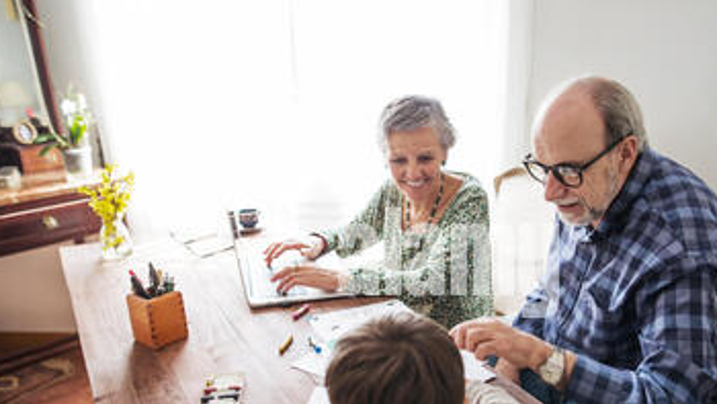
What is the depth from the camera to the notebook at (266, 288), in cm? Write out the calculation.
Edge pixels: (239, 274), (341, 261)
Real span parallel to the image plane ≈ 26.0 cm
Span in pixels = √((341 - 239)² + (274 - 261)²) = 103 px
Focal length ≈ 650 px
Distance = focal length · real span / span in pixels = 650 · 26.0 / 103 = 164.1 cm
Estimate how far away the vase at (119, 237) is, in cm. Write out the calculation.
Edge pixels: (115, 220), (115, 260)
Real span parallel to the image plane ≈ 11.4 cm
Span in pixels = 260 - 220 = 40 px
Distance = focal length · real span / span in pixels = 650 · 11.4 / 40 = 185.2 cm
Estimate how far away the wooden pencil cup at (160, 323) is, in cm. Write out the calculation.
Edge pixels: (129, 319), (187, 319)
Real span parallel to the image plane ≈ 12.2 cm
Span in pixels = 187 - 129 = 58 px
Distance = focal length · real span / span in pixels = 650 · 12.2 / 58 = 136.7 cm
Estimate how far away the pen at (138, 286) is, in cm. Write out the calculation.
Edge pixels: (129, 269), (147, 299)
Real span parallel to the image plane ≈ 7.2 cm
Span in pixels = √((147 - 129)² + (299 - 269)²) = 35 px
Distance = focal length · real span / span in pixels = 650 · 7.2 / 35 = 133.7 cm
